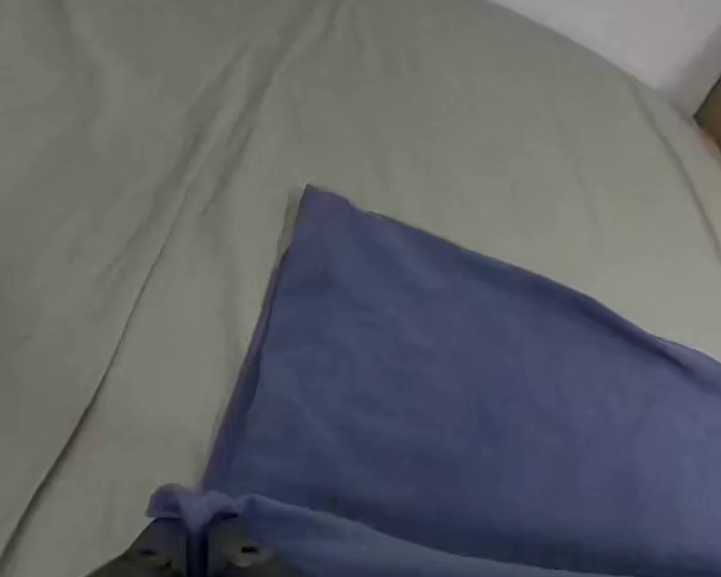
**How distant is pixel [125, 249] from pixel [442, 203]? [cm] Leave out the unit.**
19.3

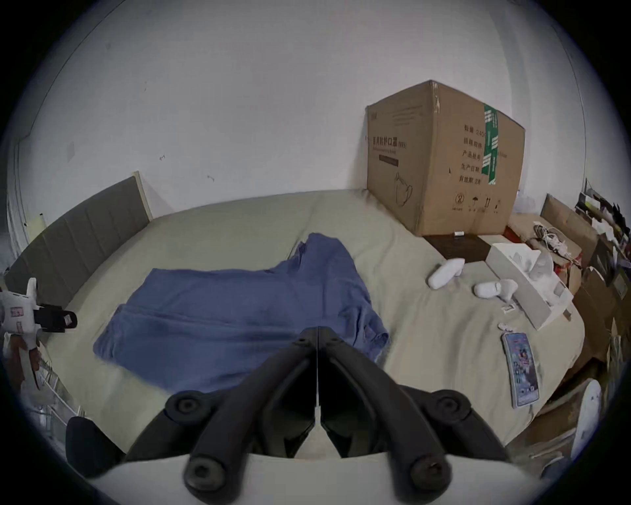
**How distant is pixel [383, 275] from pixel [187, 295]? [cm] Leave out the unit.**
46.1

